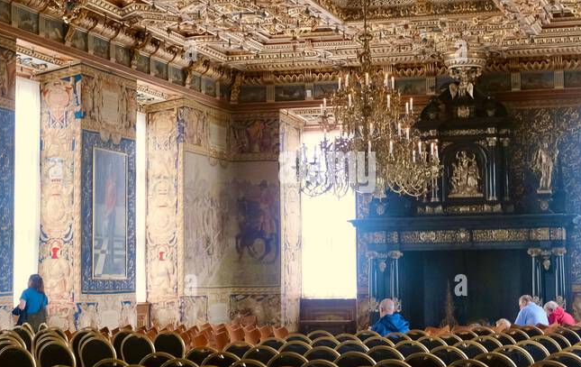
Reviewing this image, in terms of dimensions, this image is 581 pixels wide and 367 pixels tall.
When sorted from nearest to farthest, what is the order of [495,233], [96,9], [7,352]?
[7,352] → [96,9] → [495,233]

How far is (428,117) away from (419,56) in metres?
1.39

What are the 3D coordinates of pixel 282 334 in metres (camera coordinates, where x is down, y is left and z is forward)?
(2.17, 0.11, 14.76)

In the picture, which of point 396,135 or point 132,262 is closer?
point 396,135

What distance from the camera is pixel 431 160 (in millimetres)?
18282

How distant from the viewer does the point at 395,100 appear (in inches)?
593

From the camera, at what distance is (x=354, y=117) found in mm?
14467

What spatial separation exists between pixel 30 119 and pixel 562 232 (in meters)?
11.0

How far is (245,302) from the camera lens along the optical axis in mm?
24050

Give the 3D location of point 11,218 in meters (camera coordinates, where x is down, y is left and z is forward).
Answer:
(0.56, 4.42, 16.46)

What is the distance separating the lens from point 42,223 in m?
18.5

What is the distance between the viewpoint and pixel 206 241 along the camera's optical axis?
2324 cm

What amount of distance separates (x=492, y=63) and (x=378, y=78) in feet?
28.5

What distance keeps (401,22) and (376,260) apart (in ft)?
19.3

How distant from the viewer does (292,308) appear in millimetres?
24631

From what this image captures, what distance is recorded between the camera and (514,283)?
22.4 m

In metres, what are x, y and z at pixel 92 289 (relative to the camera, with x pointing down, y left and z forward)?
(1.91, 3.56, 18.58)

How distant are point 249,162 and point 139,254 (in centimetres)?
373

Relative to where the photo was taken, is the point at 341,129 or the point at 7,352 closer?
the point at 7,352

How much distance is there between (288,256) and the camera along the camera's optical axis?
970 inches

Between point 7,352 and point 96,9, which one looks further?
point 96,9

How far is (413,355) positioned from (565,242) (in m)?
14.2

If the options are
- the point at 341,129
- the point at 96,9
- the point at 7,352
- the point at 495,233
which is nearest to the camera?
the point at 7,352
